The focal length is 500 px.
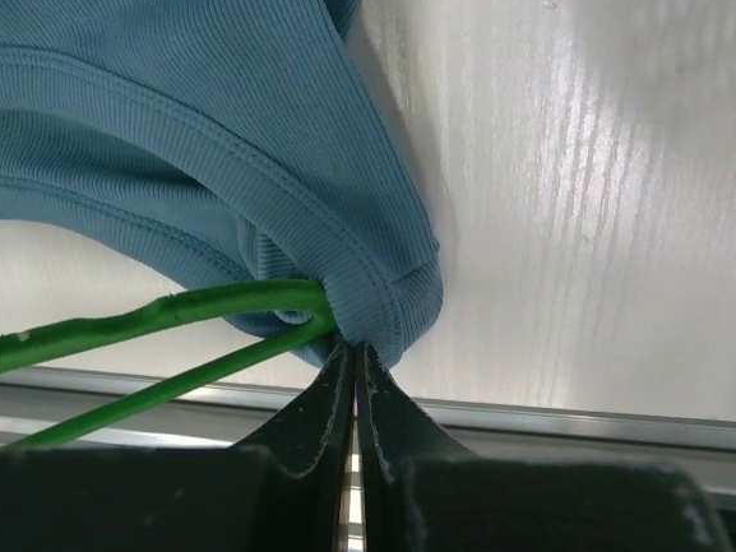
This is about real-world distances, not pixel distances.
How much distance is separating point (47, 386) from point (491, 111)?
0.749 ft

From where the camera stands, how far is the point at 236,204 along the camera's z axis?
0.498 feet

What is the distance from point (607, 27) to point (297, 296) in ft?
0.368

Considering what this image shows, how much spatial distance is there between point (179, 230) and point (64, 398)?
121 mm

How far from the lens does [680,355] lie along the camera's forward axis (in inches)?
6.48

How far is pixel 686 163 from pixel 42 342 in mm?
171

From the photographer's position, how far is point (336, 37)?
136 millimetres

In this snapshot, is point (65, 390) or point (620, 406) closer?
point (620, 406)

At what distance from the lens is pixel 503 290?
0.546 feet

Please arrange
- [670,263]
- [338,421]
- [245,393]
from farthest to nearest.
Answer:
1. [245,393]
2. [670,263]
3. [338,421]

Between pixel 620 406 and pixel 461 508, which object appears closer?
pixel 461 508

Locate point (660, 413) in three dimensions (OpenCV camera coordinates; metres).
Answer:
(0.104, 0.049, 0.175)

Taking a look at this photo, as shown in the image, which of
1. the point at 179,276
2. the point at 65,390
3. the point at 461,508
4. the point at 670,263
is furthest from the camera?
the point at 65,390

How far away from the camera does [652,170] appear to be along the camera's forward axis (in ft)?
0.473

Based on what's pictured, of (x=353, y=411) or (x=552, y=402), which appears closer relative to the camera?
(x=353, y=411)

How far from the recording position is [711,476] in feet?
0.587

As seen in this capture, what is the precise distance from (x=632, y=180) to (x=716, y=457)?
11.1 cm

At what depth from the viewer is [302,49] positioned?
0.450 feet

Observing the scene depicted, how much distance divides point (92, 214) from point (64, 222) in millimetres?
14

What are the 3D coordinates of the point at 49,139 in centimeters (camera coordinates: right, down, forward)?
(-10.6, -4.5, 16.6)

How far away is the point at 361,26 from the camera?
14.3 cm

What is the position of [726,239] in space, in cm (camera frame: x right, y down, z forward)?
(10.7, -1.1, 14.8)

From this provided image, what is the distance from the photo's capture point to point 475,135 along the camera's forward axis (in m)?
0.149
